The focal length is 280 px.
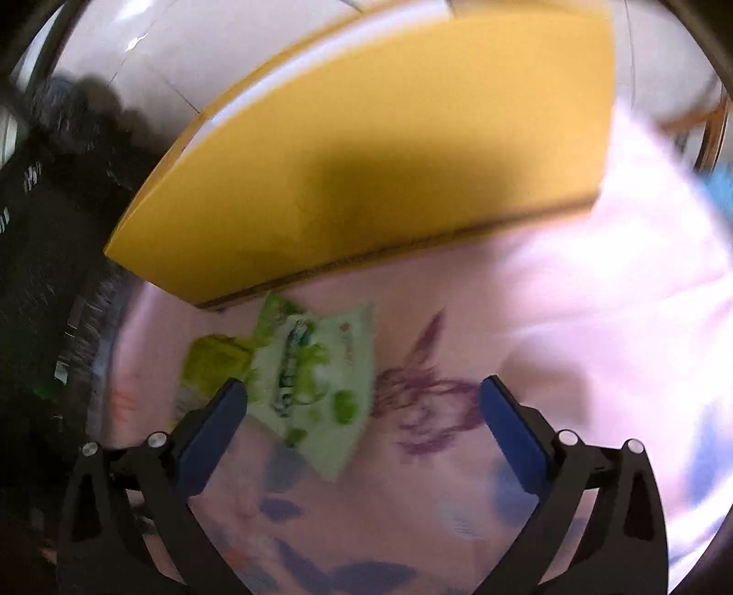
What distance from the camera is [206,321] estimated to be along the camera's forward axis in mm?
255

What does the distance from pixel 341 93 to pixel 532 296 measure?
136mm

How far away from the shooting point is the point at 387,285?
0.18 meters

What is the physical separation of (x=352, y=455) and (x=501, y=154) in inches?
6.63

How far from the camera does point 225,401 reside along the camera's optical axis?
92 mm

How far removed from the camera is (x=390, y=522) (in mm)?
115

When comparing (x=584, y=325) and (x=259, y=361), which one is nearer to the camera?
(x=584, y=325)

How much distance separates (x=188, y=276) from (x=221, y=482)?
0.546 feet

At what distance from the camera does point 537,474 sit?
2.27 inches

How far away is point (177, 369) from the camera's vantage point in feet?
0.81

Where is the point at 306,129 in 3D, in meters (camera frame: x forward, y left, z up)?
(0.089, 0.021, 0.063)

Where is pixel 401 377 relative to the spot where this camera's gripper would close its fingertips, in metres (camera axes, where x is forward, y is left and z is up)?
(0.023, -0.019, -0.007)

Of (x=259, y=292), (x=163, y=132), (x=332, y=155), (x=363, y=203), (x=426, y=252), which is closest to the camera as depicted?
(x=332, y=155)

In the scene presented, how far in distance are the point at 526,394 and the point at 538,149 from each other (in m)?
0.12

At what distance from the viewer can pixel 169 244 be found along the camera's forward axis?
0.486ft

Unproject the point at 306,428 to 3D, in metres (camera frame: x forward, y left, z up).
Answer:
(0.161, 0.036, -0.081)

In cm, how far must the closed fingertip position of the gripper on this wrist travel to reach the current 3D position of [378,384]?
2.9

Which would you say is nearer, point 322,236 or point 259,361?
point 322,236

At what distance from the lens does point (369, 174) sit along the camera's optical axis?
11.2 centimetres

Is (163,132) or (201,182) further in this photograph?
(163,132)

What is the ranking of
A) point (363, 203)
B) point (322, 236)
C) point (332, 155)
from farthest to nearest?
point (322, 236) > point (363, 203) > point (332, 155)

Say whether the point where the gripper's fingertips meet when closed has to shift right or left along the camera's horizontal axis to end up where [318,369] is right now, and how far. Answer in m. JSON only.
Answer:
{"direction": "left", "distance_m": 0.028}

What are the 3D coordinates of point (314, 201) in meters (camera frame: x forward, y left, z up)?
(0.126, 0.024, 0.047)

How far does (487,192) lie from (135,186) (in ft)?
1.88

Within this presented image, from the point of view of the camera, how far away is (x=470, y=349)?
14.2 centimetres

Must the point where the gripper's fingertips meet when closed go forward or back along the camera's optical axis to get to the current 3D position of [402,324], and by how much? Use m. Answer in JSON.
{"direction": "forward", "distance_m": 0.036}

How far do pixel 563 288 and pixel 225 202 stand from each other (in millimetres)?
186
